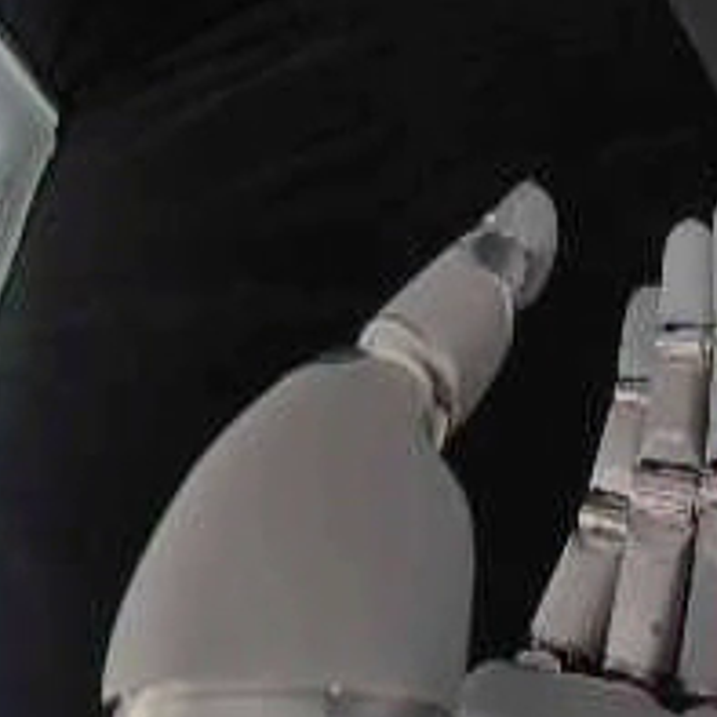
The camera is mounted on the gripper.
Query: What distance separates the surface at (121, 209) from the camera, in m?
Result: ~1.197 metres.
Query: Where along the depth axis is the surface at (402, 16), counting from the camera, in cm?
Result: ~109.7 centimetres.
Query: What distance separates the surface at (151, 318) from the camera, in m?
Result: ~0.980 metres.
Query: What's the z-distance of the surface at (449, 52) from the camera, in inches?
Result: ~38.5 inches.
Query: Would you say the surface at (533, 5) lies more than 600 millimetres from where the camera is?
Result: Yes.
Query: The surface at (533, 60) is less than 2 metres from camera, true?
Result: Yes.
